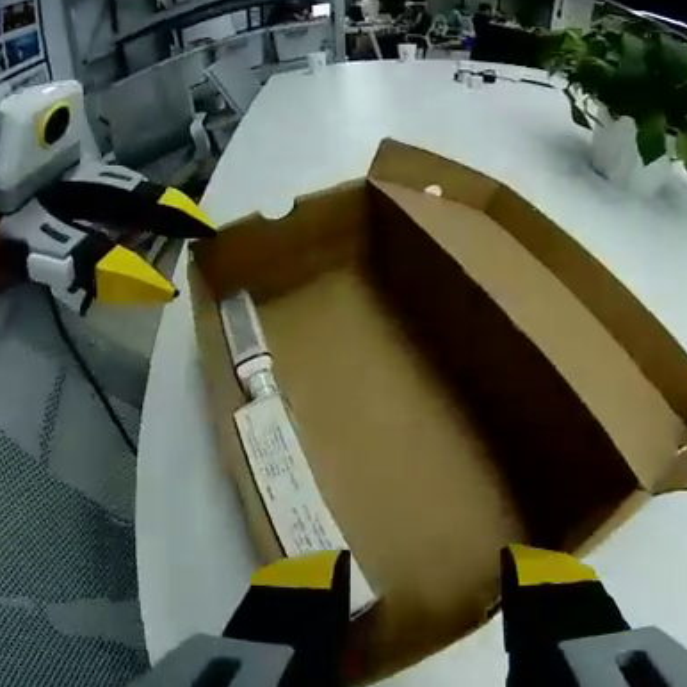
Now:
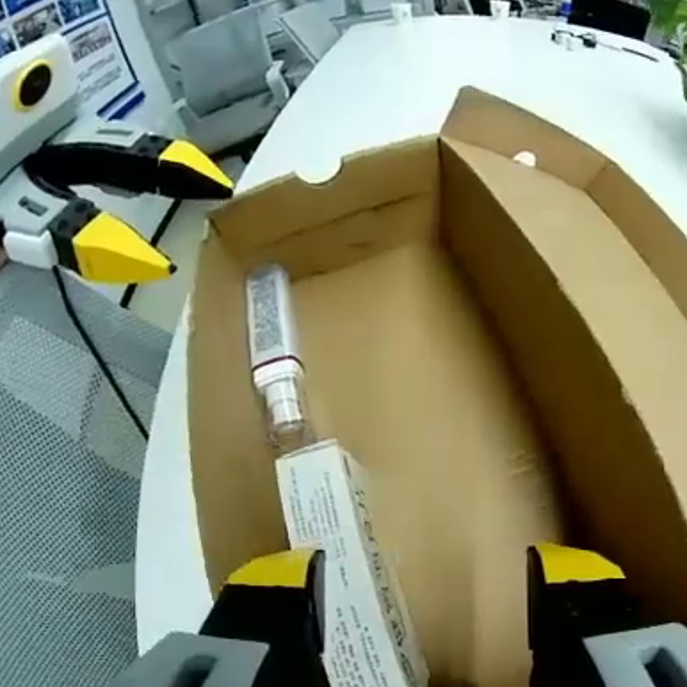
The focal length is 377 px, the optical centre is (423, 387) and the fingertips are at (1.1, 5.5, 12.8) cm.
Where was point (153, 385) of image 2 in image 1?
[135, 404]
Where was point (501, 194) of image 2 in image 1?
[421, 221]
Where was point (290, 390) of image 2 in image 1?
[270, 378]
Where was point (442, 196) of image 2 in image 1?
[372, 226]
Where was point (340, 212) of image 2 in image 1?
[294, 243]
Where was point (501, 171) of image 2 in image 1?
[417, 202]
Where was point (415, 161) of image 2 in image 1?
[350, 199]
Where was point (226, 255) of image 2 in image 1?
[205, 282]
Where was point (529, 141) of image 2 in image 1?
[436, 176]
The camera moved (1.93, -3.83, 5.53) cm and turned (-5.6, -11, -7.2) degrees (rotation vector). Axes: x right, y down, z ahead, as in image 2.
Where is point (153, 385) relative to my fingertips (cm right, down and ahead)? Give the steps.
Same point in image 1: (135, 404)
Lens distortion: too large to triangulate
Depth ≈ 25.2 cm
Right of the camera ≈ -22.2 cm
Down from the camera ≈ -0.2 cm
From the fingertips = (right, down, depth) - fingertips = (-22.2, -0.2, 25.2) - (1.1, 5.5, 12.8) = (-23.3, -5.7, 12.4) cm
Between the fingers? no
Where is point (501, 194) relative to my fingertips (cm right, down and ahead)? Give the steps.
Same point in image 1: (421, 221)
Lens distortion: too large to triangulate
Depth ≈ 16.7 cm
Right of the camera ≈ 3.9 cm
Down from the camera ≈ -9.6 cm
From the fingertips = (right, down, depth) - fingertips = (3.9, -9.6, 16.7) - (1.1, 5.5, 12.8) = (2.8, -15.1, 3.9) cm
Between the fingers? no
